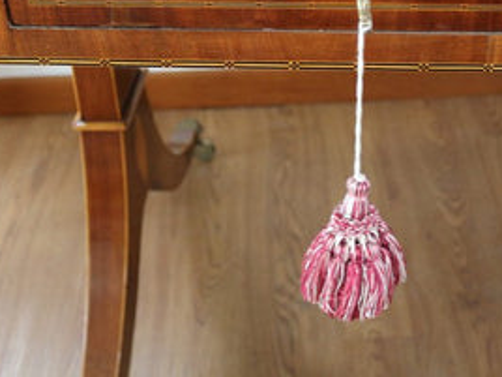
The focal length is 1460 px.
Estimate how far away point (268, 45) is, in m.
0.797
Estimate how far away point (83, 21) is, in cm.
79.5
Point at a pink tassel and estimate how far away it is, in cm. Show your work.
Position in the image: (353, 259)
Opposite edges: (345, 319), (364, 177)
Size in pixels = sqrt((364 - 345)^2 + (319 - 177)^2) = 143 px
Actual size: about 8.2 cm
Distance from the camera = focal length * actual size / size in pixels = 1460 * 8.2 / 143 = 83.7 cm
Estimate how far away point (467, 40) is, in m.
0.790
